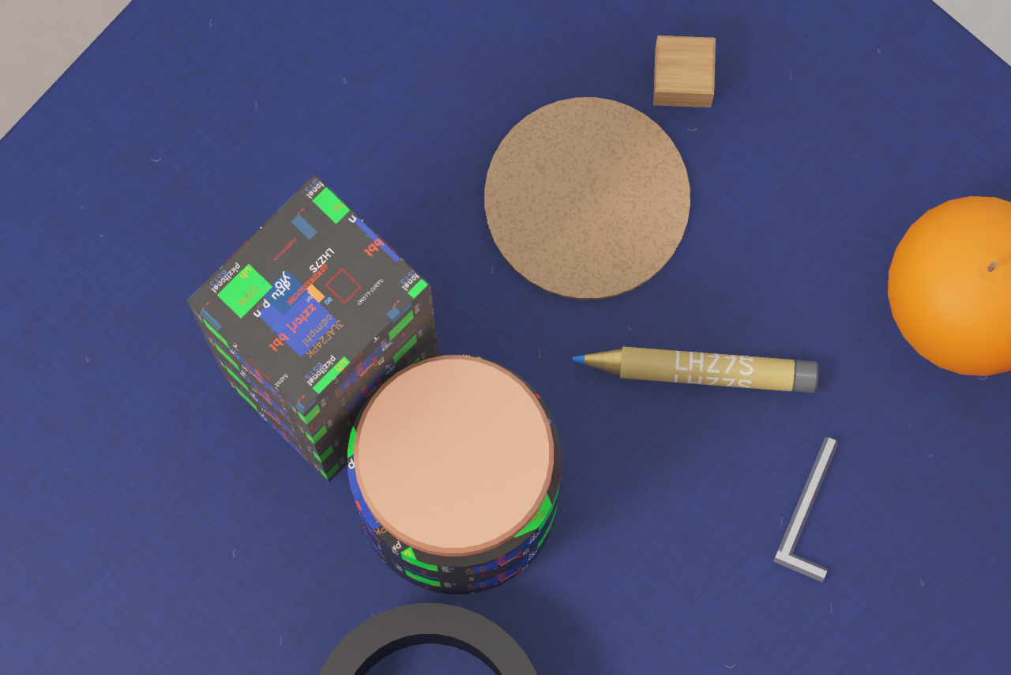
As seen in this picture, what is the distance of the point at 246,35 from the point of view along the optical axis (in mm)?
1547

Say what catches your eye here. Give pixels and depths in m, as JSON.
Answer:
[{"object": "hex key", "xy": [802, 514], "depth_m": 1.501}, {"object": "cube", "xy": [684, 71], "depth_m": 1.517}]

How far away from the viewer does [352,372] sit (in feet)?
4.38

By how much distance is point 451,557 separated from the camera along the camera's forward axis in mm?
1385

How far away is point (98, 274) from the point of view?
5.009 feet

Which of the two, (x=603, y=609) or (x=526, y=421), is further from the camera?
(x=603, y=609)

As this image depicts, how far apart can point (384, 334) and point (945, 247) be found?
276mm

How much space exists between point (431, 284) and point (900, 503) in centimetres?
23.5

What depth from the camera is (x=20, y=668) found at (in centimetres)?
149.4

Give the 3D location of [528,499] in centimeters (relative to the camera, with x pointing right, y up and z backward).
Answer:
(0.9, -6.6, -137.3)

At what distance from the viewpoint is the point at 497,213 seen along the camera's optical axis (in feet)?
5.01

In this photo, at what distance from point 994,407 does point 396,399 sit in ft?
0.98

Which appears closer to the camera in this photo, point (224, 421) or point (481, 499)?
point (481, 499)

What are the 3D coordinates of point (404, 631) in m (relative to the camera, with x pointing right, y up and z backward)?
(-0.044, -0.128, -1.449)

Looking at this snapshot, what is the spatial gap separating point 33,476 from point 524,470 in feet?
0.85

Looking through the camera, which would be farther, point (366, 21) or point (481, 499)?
point (366, 21)

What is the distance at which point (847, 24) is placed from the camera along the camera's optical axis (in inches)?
60.94

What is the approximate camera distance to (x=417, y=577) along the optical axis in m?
1.46
